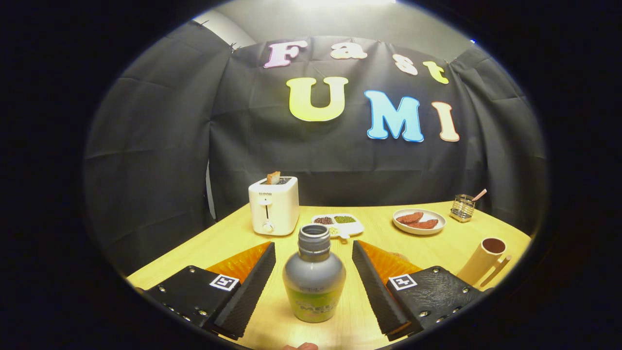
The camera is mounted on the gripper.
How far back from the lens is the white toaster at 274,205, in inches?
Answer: around 16.1 inches
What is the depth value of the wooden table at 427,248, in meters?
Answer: around 0.317 meters
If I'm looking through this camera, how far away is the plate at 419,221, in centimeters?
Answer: around 46.9 centimeters
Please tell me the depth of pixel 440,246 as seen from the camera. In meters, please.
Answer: around 0.306 meters
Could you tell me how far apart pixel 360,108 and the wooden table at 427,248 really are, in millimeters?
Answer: around 728 millimeters
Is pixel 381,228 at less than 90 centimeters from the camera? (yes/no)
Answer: yes
